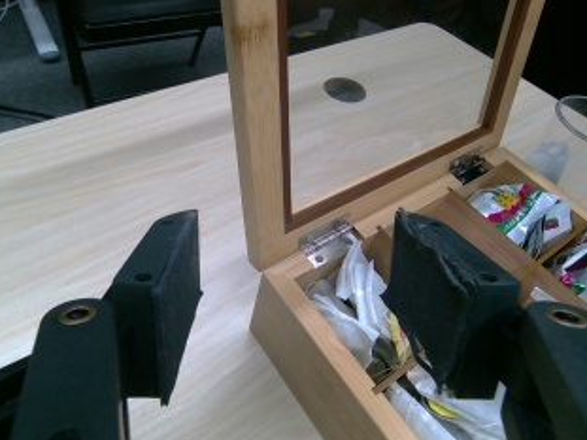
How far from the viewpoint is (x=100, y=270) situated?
0.924ft

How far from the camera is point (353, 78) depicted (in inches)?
8.27

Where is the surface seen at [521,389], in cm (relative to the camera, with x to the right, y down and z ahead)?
(3.7, 2.8, 7.0)

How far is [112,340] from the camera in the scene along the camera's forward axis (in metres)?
0.06

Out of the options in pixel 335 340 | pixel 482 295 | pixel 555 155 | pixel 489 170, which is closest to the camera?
pixel 482 295

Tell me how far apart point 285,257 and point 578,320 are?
0.553ft

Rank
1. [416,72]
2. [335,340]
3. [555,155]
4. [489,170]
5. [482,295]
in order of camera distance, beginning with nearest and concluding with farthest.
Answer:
[482,295] → [335,340] → [416,72] → [489,170] → [555,155]

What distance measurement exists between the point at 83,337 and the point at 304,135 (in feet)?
0.53

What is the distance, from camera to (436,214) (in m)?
0.29

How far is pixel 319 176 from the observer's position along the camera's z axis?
0.23m

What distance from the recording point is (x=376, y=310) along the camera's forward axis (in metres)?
0.22

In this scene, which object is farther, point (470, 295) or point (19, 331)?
point (19, 331)

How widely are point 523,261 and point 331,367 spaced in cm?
14.5

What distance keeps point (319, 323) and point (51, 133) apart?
307 millimetres

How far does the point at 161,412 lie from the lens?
0.767 ft

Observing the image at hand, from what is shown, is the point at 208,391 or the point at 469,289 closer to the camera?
the point at 469,289

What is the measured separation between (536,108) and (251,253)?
46.0 centimetres

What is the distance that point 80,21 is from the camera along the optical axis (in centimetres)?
89.6

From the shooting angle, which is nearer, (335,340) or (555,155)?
(335,340)

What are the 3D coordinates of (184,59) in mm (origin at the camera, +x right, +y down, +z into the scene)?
(-422, -617, 1548)

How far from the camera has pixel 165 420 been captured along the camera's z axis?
0.23 metres

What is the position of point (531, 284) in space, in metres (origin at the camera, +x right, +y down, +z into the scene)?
(0.141, 0.038, 0.253)

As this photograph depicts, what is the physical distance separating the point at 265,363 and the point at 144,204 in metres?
0.16
